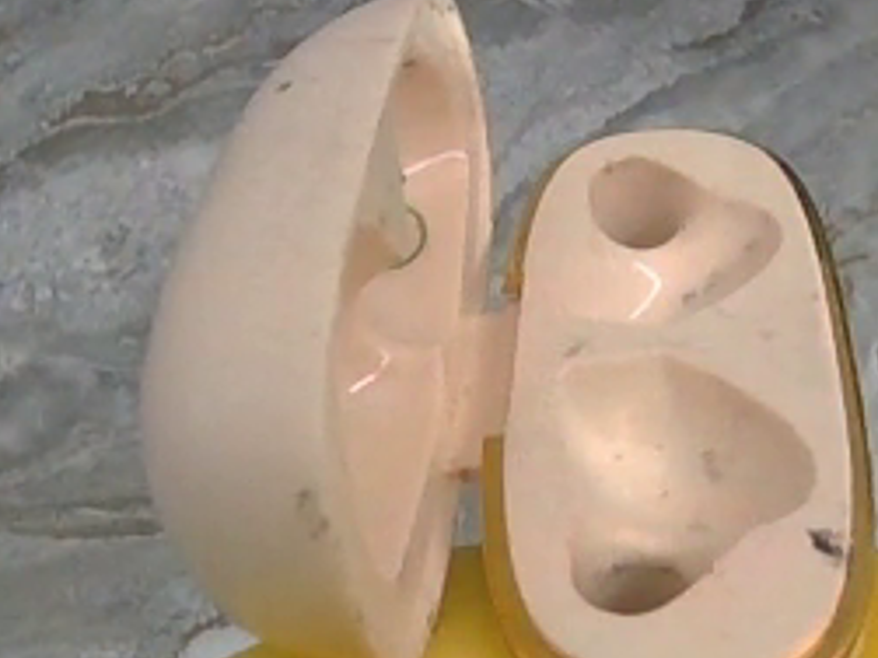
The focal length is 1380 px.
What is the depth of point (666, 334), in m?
0.082
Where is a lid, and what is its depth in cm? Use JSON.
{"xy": [316, 404], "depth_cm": 6.7}
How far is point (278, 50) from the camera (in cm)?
36.5
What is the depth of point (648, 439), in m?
0.081
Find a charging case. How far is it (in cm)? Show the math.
Location: (652, 414)
Edge pixels: (176, 261), (864, 612)
Size in pixels = sqrt((864 - 176)**2 + (612 - 261)**2) = 772 px
Real size ~ 4.1 cm
Distance from the camera = focal length * real size / size in pixels = 1380 * 4.1 / 772 = 7.3 cm
